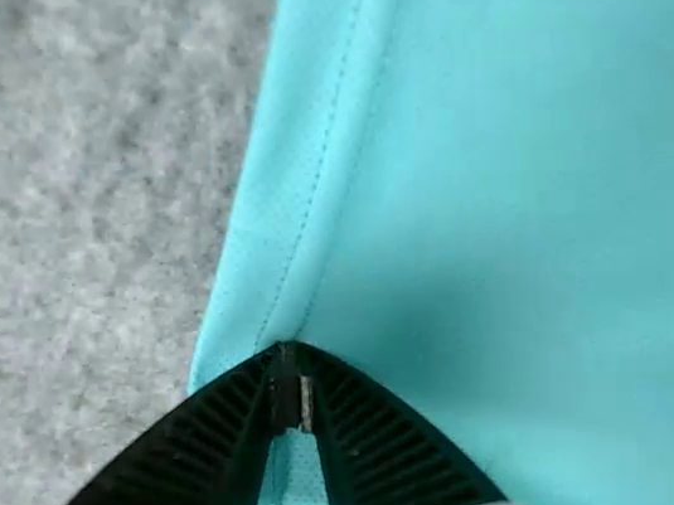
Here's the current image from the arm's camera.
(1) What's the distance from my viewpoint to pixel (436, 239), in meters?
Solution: 0.112 meters
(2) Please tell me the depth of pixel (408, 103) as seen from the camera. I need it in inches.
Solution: 4.0 inches
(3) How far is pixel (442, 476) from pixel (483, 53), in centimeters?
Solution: 7.0 centimeters
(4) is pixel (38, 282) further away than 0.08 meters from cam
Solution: Yes
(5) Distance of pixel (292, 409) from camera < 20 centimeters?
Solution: Yes
